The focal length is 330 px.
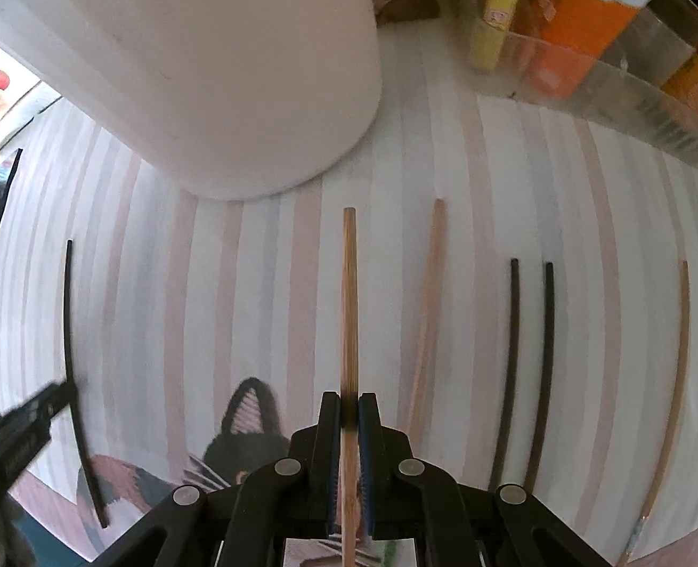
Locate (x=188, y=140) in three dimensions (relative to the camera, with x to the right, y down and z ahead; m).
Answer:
(-0.066, -0.061, 0.115)

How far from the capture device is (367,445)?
81mm

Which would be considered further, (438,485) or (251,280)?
(251,280)

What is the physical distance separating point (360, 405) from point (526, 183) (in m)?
0.16

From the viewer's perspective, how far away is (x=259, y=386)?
161 millimetres

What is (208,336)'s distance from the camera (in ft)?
0.55

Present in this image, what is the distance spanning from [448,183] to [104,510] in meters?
0.35

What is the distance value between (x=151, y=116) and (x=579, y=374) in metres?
0.24

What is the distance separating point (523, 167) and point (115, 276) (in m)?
0.27

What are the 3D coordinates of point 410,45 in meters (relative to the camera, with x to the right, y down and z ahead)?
(0.043, -0.174, 0.187)

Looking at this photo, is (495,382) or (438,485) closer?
(438,485)

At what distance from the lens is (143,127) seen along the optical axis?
100 millimetres

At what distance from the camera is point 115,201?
7.42 inches

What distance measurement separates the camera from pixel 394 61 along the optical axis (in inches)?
7.26

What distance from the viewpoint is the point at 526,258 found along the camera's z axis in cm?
16.0

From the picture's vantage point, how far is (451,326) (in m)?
0.16

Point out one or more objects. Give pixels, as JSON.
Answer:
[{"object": "light bamboo chopstick", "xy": [349, 287]}, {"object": "large white cylinder", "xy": [255, 63]}]
